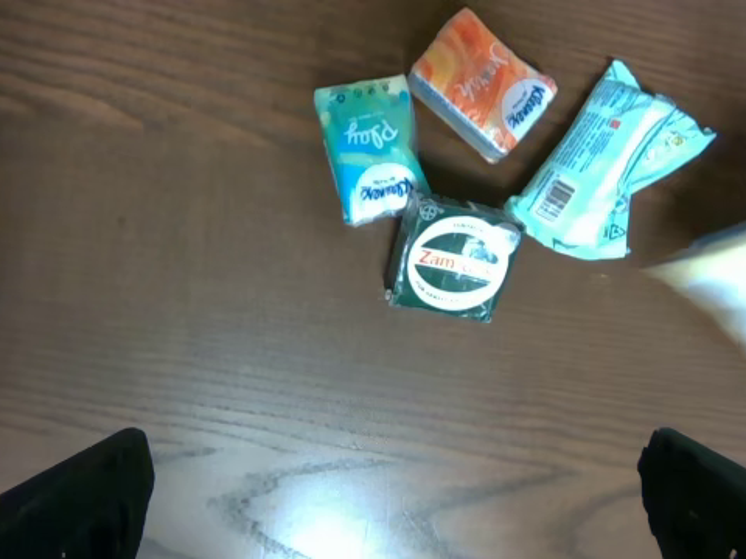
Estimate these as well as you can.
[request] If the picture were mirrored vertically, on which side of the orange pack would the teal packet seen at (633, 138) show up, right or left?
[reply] right
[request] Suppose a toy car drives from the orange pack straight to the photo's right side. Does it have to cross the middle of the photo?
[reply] no
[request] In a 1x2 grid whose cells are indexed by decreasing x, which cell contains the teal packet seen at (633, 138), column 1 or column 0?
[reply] column 0
